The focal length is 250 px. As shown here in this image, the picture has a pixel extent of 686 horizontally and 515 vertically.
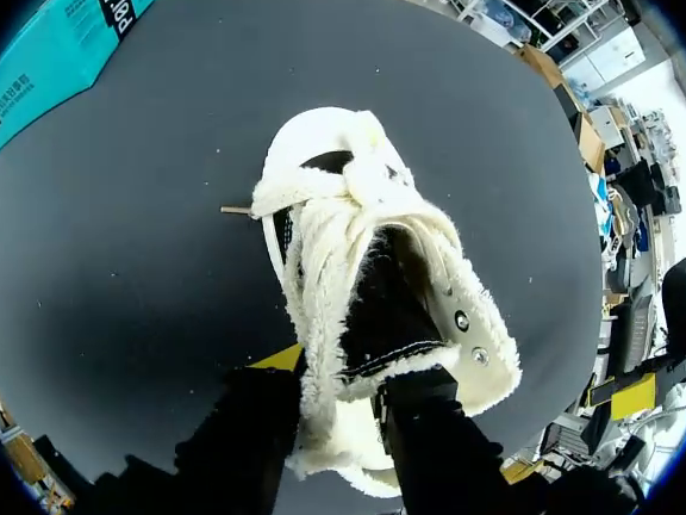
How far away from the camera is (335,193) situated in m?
0.09

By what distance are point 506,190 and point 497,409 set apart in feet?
0.76

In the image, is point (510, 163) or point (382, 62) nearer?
point (382, 62)

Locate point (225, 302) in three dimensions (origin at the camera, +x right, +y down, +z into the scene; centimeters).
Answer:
(-7.5, 2.9, 14.7)

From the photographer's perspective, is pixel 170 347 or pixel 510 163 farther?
pixel 510 163

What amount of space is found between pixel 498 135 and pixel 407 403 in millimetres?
295

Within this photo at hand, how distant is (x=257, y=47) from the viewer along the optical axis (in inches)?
6.67

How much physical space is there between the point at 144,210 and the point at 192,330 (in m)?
0.09

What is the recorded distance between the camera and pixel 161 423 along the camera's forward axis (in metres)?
0.12

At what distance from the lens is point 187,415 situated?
130mm

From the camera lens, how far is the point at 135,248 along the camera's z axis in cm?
13.4

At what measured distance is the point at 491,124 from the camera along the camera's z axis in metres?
0.23

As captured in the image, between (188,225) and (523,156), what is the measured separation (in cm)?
35.8

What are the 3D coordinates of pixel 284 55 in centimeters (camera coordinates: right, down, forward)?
(-5.4, -18.9, 17.4)

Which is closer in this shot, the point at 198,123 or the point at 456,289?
the point at 456,289

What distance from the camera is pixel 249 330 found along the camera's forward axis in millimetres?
149

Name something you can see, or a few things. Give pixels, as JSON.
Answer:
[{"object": "shoe", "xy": [372, 273]}]

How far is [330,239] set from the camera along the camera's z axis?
0.08 m
